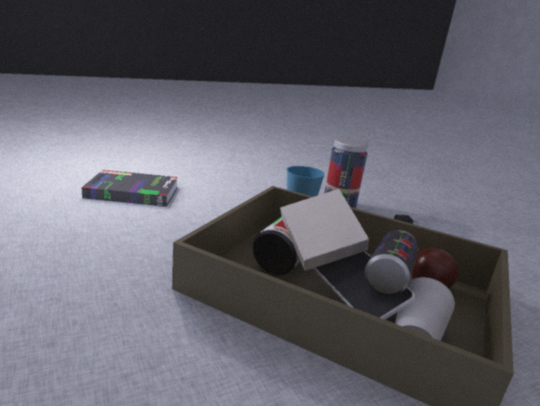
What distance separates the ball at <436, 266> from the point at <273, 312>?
26.3 centimeters
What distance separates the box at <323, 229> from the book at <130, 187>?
45.1 centimeters
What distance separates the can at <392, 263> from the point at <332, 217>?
12.2 centimeters
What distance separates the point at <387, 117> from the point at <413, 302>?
183.6 centimeters
